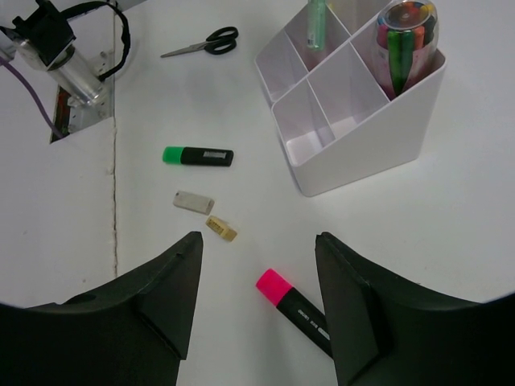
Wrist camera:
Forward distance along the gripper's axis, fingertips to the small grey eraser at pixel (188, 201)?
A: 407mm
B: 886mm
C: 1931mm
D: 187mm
D: 187mm

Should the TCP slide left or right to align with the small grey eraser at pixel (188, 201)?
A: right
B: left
B: left

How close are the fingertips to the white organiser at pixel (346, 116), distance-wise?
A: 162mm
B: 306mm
B: 306mm

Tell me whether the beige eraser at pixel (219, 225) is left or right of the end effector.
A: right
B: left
B: left

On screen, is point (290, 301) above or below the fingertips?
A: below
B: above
A: below

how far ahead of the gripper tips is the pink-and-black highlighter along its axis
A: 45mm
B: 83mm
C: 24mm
A: 45mm

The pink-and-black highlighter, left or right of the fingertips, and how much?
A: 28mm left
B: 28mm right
B: 28mm right

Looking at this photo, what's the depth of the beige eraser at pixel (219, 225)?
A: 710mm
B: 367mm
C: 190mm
B: 367mm

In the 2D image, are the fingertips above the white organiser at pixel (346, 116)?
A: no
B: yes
A: no

